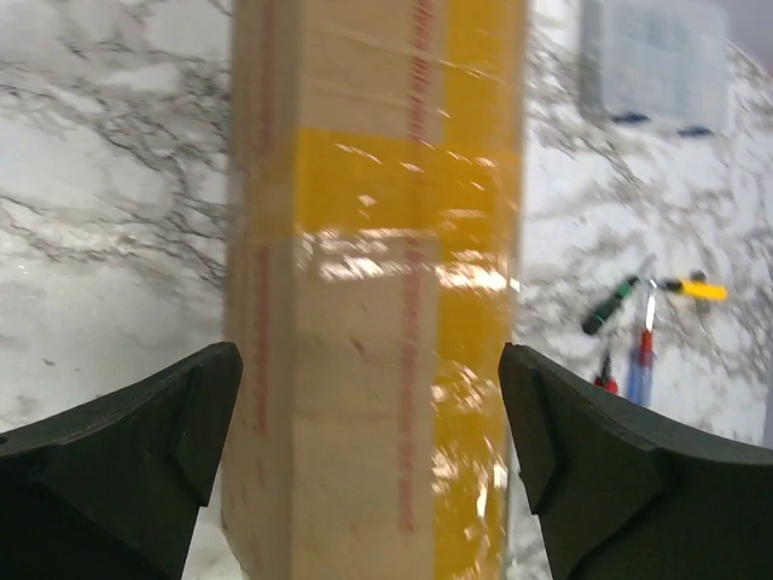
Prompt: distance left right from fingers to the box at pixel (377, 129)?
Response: 0.1 cm to the right.

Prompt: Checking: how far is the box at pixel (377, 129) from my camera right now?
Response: About 20.3 cm.

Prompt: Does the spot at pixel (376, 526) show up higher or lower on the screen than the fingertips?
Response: Lower.

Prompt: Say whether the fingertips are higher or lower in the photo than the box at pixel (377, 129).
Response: Lower.

